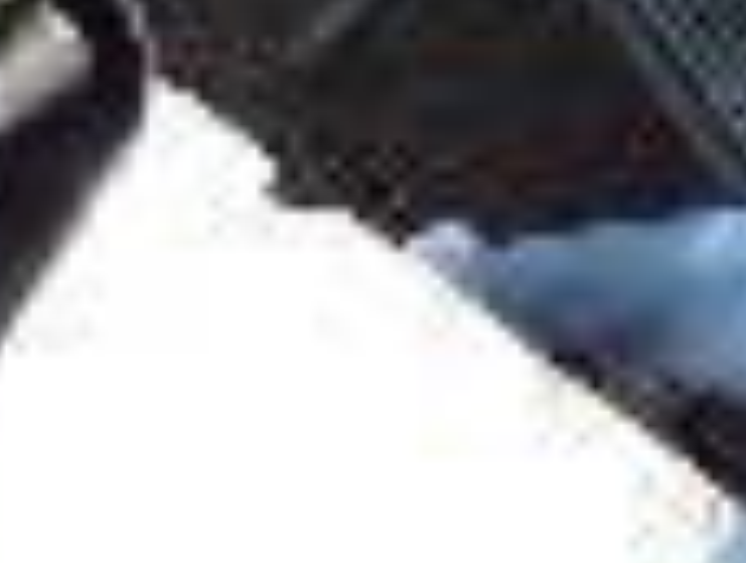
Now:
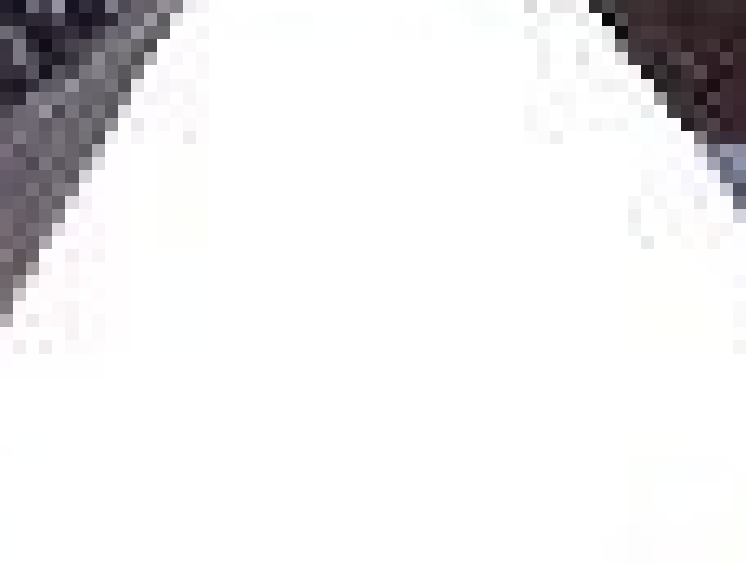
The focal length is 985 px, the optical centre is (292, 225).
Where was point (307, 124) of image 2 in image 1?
[101, 423]
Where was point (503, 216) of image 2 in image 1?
[315, 446]
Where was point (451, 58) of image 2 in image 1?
[226, 311]
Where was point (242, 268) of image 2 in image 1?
out of view
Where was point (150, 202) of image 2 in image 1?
out of view
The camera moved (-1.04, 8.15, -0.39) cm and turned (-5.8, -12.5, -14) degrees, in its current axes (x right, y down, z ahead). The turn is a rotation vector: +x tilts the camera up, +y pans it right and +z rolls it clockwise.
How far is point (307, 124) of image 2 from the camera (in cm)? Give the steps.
Same point in image 1: (101, 423)
Lens distortion: small
With the camera's turn undone = (101, 423) rotated by (5.8, 12.5, 14) degrees = (289, 294)
Parallax in y = 294 - 124 = 170 px
Pixels from centre = 294 - 225 = 69 px
Depth = (focal length · move down - pixels from centre · move ahead) / parallax = (985 · 8.15 - 69 · (-0.39)) / 170 = (8027.75 - (-26.91)) / 170 = 8054.66 / 170 = 47.4 cm
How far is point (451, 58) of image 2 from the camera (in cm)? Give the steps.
Same point in image 1: (226, 311)
Lens distortion: small
With the camera's turn undone = (226, 311) rotated by (5.8, 12.5, 14) degrees = (433, 220)
Parallax in y = 220 - 58 = 162 px
Pixels from centre = 220 - 225 = -5 px
Depth = (focal length · move down - pixels from centre · move ahead) / parallax = (985 · 8.15 - (-5) · (-0.39)) / 162 = (8027.75 - 1.95) / 162 = 8025.8 / 162 = 49.5 cm
